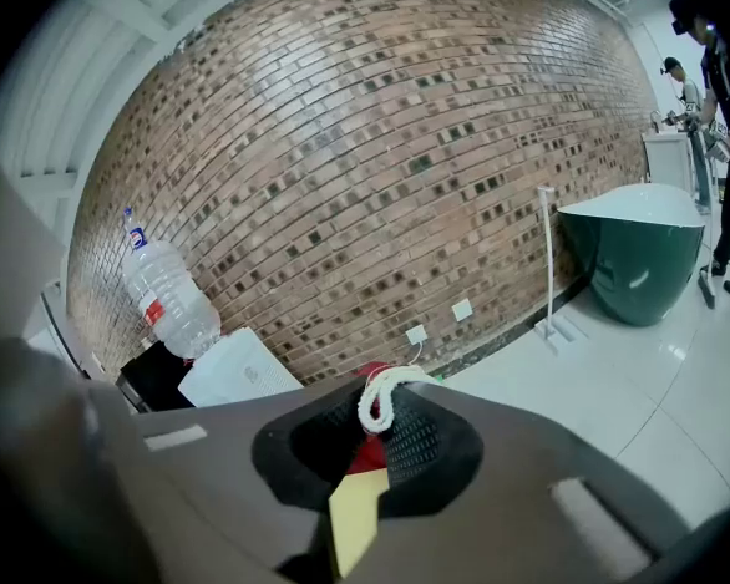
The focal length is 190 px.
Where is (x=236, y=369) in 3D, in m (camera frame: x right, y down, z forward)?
(-0.457, 0.276, 0.578)

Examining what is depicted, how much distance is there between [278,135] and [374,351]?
40.81 inches

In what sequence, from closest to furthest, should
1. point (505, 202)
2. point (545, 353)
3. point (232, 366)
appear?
point (232, 366), point (505, 202), point (545, 353)

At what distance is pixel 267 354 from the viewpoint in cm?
75.4

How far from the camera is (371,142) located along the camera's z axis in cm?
57.3

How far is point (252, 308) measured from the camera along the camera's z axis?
0.821 meters

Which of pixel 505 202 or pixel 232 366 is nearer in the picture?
pixel 232 366

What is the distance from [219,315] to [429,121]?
1.281 m

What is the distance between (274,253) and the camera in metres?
0.727

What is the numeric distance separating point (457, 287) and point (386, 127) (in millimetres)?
725

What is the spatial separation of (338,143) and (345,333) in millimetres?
793

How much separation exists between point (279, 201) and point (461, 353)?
113.2cm

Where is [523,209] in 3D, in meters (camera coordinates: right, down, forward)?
(0.733, -0.377, 0.659)

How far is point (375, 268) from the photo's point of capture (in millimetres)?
762

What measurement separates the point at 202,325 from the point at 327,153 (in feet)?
2.557

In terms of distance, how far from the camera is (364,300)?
2.679ft

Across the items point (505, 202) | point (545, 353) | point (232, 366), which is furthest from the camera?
point (545, 353)

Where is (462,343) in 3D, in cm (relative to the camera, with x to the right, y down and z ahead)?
(52.4, 28.1, 92.8)

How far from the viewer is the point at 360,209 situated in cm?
67.1

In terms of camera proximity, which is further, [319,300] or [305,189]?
[319,300]

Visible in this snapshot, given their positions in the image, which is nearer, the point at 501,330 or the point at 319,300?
the point at 319,300

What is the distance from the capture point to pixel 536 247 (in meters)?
0.727

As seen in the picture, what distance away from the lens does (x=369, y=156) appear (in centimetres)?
59.4
